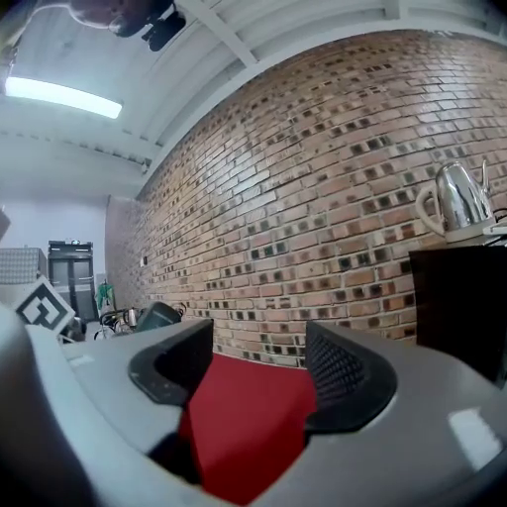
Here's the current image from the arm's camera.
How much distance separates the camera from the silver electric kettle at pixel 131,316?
~1.334 meters.
